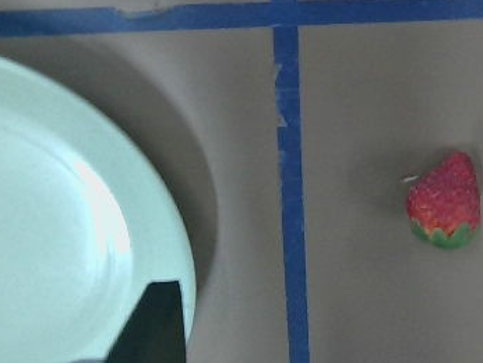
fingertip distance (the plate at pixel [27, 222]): 17.5 cm
